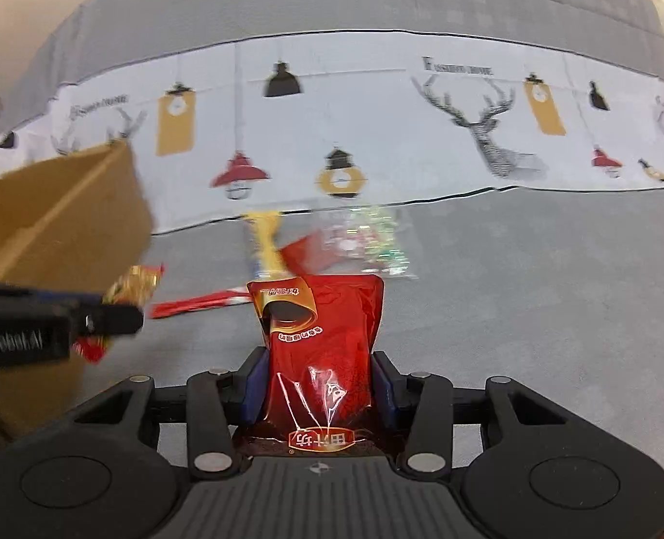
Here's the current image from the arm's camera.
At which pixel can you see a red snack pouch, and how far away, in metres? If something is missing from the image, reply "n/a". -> (x=323, y=349), 0.129 m
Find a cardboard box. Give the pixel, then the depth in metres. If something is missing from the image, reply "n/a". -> (x=57, y=218), 0.244 m
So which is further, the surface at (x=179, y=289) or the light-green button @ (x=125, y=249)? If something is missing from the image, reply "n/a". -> n/a
